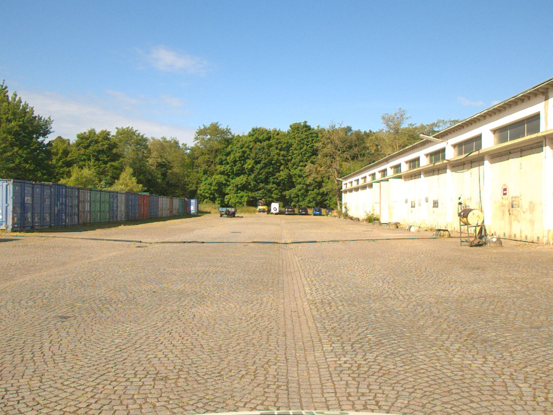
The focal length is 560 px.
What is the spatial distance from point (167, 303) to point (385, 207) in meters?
42.1

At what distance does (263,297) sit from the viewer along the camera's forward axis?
979 centimetres

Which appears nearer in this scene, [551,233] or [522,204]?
[551,233]

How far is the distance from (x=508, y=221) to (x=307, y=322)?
1929cm

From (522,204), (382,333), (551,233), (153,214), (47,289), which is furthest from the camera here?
(153,214)

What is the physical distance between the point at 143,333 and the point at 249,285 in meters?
4.67

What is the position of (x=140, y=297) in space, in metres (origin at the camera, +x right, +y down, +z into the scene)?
(-2.29, 1.45, 9.37)

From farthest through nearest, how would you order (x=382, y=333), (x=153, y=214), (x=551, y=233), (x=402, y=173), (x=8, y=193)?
(x=153, y=214) → (x=402, y=173) → (x=8, y=193) → (x=551, y=233) → (x=382, y=333)

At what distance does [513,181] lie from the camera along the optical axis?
23955 mm

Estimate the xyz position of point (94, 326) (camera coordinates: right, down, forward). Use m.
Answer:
(-2.33, 1.46, 7.14)

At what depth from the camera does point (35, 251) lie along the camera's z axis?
63.6 ft

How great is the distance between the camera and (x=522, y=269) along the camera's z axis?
43.1ft

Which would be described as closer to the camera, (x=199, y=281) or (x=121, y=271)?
(x=199, y=281)

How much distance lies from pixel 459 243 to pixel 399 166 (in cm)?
2531

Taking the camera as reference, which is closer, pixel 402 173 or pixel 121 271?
pixel 121 271

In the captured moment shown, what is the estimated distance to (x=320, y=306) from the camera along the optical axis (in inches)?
353

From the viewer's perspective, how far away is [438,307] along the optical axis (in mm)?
8481

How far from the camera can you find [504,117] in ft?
80.4

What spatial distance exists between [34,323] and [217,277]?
5.41 m

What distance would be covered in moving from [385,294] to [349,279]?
248cm

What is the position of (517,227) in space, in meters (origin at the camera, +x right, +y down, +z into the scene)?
(10.15, 0.79, 23.53)

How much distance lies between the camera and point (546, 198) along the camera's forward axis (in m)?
20.6

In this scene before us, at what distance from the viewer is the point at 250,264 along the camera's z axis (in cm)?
1576
